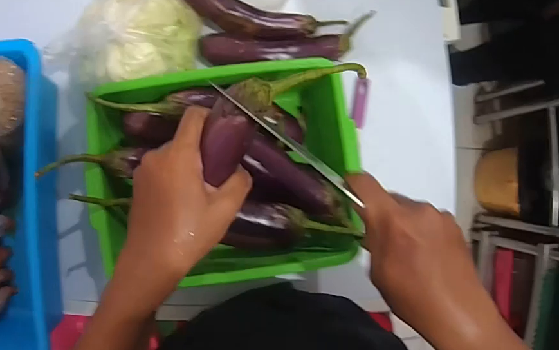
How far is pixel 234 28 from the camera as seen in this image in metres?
0.48

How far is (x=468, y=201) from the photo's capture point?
1.55 metres

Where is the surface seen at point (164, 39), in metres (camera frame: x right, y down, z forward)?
(-0.133, -0.164, 0.444)

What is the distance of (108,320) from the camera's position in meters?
0.29

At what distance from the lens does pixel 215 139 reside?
0.30 m

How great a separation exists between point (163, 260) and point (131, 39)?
0.27 m

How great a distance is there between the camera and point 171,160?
29.8cm

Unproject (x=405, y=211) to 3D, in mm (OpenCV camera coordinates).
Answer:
(94, 26, 284)

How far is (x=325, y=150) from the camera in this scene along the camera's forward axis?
1.592 feet

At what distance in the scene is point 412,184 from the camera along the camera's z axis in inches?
22.09

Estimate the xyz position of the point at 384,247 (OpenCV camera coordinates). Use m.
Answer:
(0.078, 0.053, 0.283)

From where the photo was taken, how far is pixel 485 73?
1.58 meters

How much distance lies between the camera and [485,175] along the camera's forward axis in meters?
1.48
